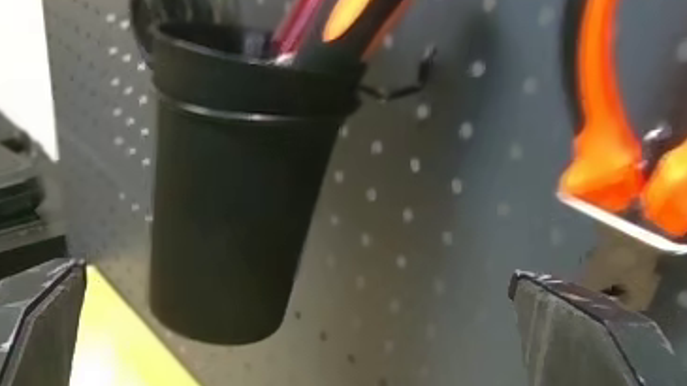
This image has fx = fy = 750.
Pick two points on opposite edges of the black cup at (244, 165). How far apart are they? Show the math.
Physical span ≈ 13.2 cm
Edge pixels: (225, 342), (259, 32)
Span in pixels = √((259 - 225)² + (342 - 32)²) = 312 px
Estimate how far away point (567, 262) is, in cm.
26.9
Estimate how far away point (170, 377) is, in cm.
59.1
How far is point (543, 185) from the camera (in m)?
0.270
